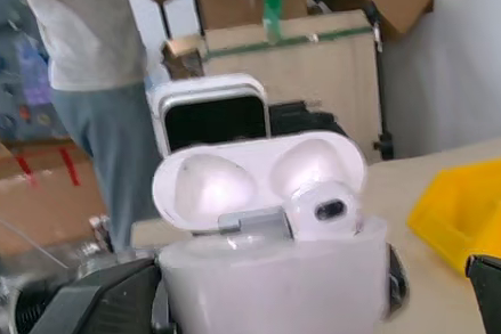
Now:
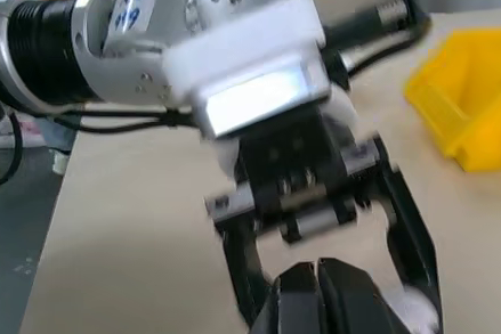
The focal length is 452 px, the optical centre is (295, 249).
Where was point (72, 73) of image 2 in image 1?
moved
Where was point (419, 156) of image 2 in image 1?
[435, 278]
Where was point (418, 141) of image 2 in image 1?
[430, 265]
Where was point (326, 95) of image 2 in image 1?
moved
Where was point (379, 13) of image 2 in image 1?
moved
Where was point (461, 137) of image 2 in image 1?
[469, 255]
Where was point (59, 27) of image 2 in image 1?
moved
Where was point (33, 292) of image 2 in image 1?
out of view
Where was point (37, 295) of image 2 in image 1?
out of view
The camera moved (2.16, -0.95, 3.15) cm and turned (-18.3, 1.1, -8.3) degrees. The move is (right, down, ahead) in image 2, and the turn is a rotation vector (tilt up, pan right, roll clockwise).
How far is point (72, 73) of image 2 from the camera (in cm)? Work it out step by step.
Same point in image 1: it moved, so can't triangulate
Depth ≈ 24.4 cm
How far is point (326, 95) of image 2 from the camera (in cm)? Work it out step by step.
Same point in image 1: it moved, so can't triangulate
Depth ≈ 16.1 cm
